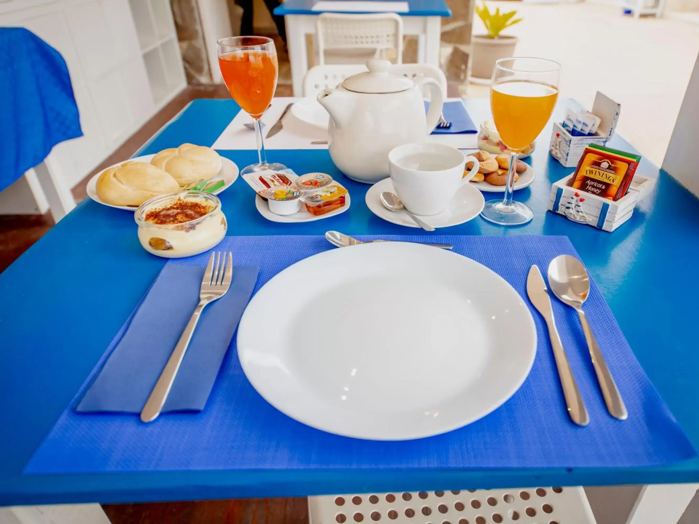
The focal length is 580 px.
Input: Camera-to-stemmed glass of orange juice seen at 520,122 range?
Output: I'd estimate 24.6 inches.
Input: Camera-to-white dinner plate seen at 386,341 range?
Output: I'd estimate 18.1 inches.
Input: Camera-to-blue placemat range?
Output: I'd estimate 15.7 inches.
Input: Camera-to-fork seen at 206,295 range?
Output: I'd estimate 20.4 inches.
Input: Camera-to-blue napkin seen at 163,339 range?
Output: I'd estimate 18.7 inches.
